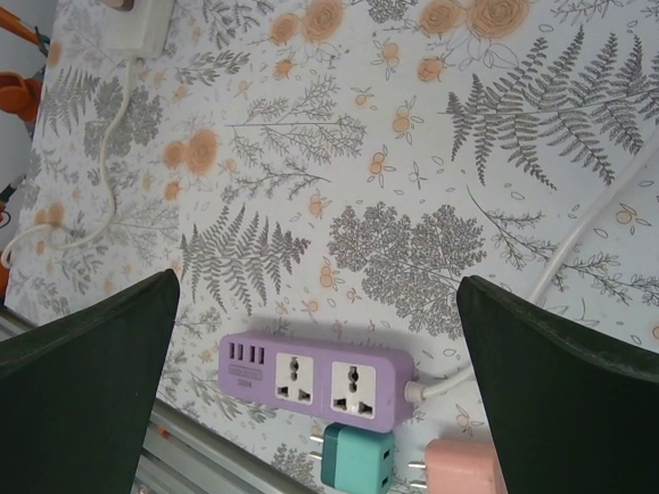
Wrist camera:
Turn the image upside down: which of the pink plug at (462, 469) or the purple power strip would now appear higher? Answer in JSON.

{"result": "the pink plug"}

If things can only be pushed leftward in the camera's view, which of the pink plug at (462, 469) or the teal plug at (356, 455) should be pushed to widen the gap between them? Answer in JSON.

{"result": "the teal plug"}

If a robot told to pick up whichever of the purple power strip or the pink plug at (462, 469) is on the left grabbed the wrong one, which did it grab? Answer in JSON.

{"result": "the pink plug"}

